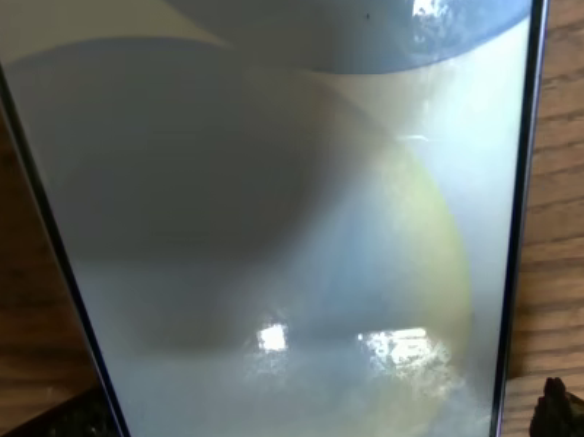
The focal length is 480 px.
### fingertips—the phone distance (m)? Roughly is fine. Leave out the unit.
0.06

